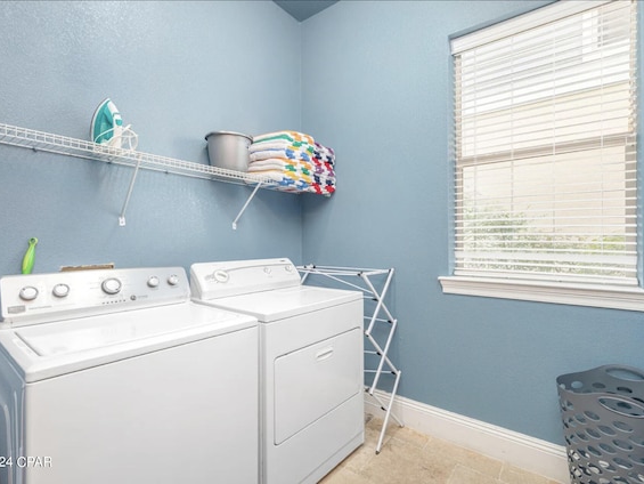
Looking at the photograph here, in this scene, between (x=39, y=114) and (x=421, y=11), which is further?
(x=421, y=11)

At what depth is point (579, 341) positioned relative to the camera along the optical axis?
1481 millimetres

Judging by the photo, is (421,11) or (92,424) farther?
(421,11)

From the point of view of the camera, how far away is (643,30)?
1325 mm

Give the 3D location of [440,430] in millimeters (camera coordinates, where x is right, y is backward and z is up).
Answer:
(676, -1871, -1070)

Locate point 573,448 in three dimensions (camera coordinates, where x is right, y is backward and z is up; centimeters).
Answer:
(100, -129, -82)

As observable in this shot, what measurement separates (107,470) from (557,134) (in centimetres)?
218

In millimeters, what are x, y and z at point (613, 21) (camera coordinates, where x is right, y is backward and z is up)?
(1321, -1457, 996)

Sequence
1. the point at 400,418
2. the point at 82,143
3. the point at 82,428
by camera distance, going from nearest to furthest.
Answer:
1. the point at 82,428
2. the point at 82,143
3. the point at 400,418

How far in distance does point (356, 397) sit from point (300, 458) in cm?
44

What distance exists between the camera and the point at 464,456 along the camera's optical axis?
5.64 feet

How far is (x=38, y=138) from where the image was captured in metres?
1.36

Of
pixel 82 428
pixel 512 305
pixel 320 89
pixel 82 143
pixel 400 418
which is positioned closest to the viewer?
pixel 82 428

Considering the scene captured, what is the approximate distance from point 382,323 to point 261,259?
34.0 inches

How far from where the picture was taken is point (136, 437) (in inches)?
38.0

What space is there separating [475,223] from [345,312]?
888 millimetres

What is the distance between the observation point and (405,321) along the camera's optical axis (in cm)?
202

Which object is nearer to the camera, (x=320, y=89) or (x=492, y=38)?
(x=492, y=38)

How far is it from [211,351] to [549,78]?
6.48 ft

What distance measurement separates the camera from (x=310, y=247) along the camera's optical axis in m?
2.50

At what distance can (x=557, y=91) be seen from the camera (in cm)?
160

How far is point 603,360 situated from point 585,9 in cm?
160

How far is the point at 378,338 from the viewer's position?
7.01ft
